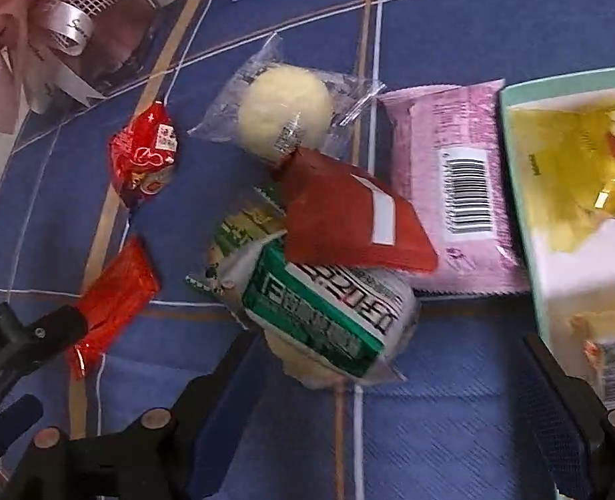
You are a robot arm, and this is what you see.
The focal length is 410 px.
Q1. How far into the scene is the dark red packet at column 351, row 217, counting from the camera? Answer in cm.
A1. roughly 14.9 cm

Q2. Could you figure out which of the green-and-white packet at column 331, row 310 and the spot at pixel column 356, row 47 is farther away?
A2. the spot at pixel column 356, row 47

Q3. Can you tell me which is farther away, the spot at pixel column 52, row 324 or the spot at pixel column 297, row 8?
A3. the spot at pixel column 297, row 8

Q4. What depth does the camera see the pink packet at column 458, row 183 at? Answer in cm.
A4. roughly 15.6 cm

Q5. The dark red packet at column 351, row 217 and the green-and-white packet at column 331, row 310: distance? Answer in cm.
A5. roughly 3.5 cm

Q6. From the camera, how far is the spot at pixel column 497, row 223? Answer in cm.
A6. roughly 14.9 cm

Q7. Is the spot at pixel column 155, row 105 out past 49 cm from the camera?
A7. no

